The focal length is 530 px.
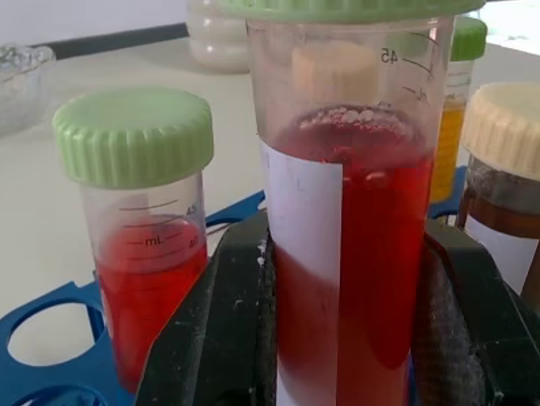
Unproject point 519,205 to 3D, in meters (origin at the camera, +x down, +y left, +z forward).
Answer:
(0.000, -0.059, 0.122)

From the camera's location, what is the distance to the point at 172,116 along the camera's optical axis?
11.7 centimetres

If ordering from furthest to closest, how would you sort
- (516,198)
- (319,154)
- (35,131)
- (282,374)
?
(35,131), (516,198), (282,374), (319,154)

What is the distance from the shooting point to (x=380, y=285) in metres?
0.074

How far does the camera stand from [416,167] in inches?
2.68

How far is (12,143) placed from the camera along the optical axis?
0.410 m

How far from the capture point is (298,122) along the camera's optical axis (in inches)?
2.60

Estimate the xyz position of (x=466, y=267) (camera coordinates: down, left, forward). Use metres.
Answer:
(0.009, -0.026, 0.070)

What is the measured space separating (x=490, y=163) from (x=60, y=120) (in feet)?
0.316

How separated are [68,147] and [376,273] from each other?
0.235 ft

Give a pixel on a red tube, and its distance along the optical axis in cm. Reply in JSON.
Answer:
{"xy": [344, 309], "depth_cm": 7.6}

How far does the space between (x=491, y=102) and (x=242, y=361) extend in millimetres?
93

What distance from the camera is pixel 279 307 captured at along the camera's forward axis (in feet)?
0.266

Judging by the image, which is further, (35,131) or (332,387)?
(35,131)

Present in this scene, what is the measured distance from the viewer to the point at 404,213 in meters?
0.070

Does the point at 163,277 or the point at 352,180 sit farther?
the point at 163,277

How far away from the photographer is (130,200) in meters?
0.117
